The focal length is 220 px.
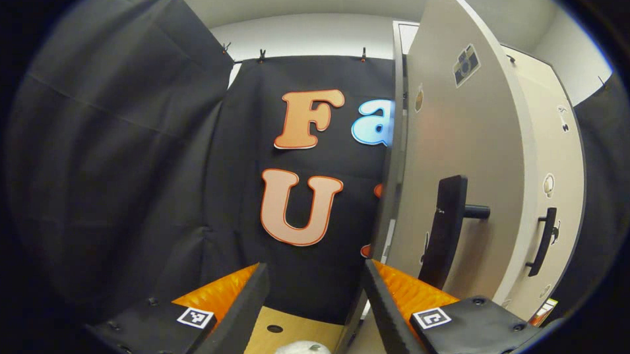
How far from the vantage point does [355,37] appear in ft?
4.912

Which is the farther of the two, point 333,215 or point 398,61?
point 333,215

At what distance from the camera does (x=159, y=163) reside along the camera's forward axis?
555 millimetres

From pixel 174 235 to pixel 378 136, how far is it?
0.867 metres

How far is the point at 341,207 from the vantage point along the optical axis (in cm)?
75.7

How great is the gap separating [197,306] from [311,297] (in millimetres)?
817

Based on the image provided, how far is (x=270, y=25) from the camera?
174.0 centimetres

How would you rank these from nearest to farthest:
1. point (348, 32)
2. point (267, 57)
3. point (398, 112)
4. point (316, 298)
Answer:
point (398, 112)
point (316, 298)
point (267, 57)
point (348, 32)

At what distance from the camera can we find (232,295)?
9.5 centimetres

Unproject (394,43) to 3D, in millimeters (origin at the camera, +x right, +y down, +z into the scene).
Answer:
(192, -363, 384)

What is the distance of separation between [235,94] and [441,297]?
1.052 metres

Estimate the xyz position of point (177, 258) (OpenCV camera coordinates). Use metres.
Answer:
(-0.502, 0.346, 0.601)

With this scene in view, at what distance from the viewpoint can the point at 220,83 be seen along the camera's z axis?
0.831m

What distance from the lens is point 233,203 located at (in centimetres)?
83.2

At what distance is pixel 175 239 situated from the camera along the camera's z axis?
61.2 cm

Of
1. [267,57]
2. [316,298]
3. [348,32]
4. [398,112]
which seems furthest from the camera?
[348,32]

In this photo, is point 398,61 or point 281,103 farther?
point 281,103

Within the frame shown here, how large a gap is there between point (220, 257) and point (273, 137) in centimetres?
62.6

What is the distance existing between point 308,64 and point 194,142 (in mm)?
695

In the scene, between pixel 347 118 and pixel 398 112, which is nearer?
pixel 398 112

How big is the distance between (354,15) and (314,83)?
1536 mm

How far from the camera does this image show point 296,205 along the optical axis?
79.2 centimetres

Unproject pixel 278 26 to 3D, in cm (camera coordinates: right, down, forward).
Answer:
(-40.3, -185.7, 171.3)
